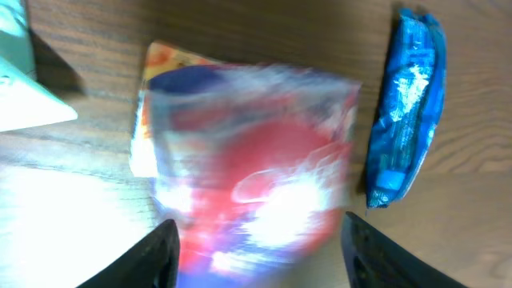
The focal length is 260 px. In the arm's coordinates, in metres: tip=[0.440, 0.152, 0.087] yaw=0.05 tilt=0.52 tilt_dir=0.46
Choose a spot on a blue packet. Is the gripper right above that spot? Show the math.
Blue packet: at (413, 87)
Spot straight below the gripper: (186, 164)
Error right in the image ≈ 0.197 m
Error up in the image ≈ 0.052 m
Image right, in the arm's axes = (cos(yaw), sin(yaw)) = (cos(0.05), sin(0.05)) = (0.999, 0.050)
Image up, in the arm's axes = (-sin(yaw), cos(yaw)) = (-0.050, 0.999)
Move = error right × image right + error up × image up = 0.197 × (0.999, 0.050) + 0.052 × (-0.050, 0.999) = (0.194, 0.062) m
Goal = tip + move = (0.440, 0.152) + (0.194, 0.062) = (0.634, 0.214) m
Length of the move = √(0.194² + 0.062²) = 0.204 m
Lined up (within 0.02 m)? 0.204 ≥ 0.02, so no
